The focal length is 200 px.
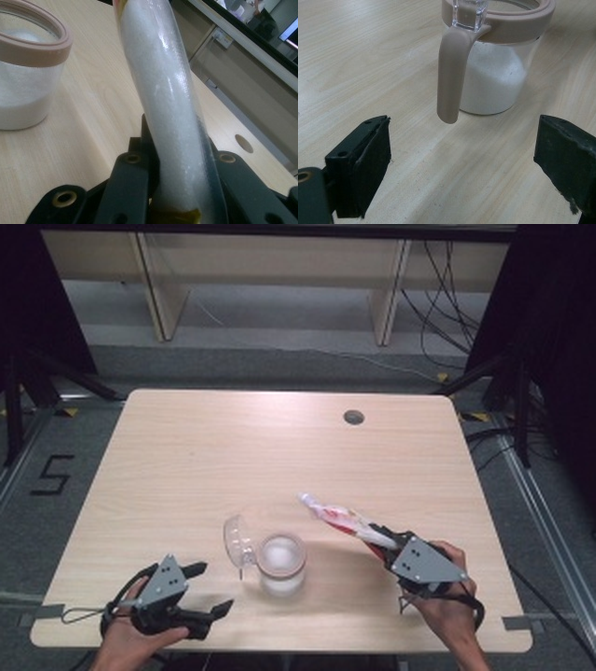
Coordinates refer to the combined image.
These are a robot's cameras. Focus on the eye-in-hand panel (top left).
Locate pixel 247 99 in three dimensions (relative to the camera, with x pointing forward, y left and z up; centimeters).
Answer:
(119.2, -58.7, 7.4)

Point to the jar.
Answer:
(7, 70)

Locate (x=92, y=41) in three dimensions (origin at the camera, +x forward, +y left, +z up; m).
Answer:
(0.391, 0.109, 0.136)

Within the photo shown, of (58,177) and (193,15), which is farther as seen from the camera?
(193,15)

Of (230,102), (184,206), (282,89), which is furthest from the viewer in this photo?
(230,102)

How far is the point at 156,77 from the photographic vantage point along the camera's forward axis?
0.072 meters

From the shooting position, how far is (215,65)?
1.268m

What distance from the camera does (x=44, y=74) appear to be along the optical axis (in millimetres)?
158

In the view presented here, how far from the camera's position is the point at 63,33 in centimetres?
16.9

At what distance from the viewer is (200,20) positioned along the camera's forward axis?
126.2 cm

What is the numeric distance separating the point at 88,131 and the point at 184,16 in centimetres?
130.5

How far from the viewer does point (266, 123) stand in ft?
3.819

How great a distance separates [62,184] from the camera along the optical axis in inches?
6.94

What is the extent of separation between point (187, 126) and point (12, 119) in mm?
167

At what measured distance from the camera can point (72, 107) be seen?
0.244 meters

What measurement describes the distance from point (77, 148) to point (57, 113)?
50 mm

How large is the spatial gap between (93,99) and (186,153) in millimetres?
227

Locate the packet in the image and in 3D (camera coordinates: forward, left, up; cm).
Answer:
(166, 93), at (7.2, -0.6, 0.6)

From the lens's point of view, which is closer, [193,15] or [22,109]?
[22,109]
